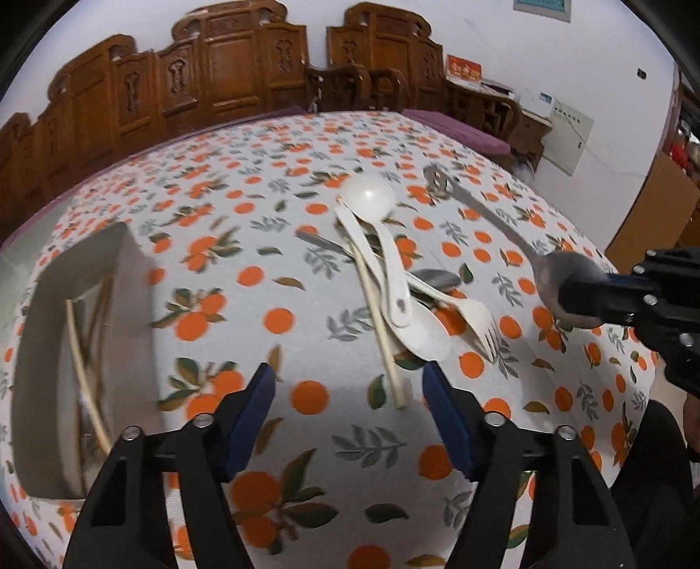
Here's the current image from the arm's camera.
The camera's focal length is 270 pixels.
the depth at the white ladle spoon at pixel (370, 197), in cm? Roughly 25 centimeters
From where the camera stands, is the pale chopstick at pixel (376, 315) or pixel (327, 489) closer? Pixel (327, 489)
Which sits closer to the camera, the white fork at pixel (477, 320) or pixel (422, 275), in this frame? The white fork at pixel (477, 320)
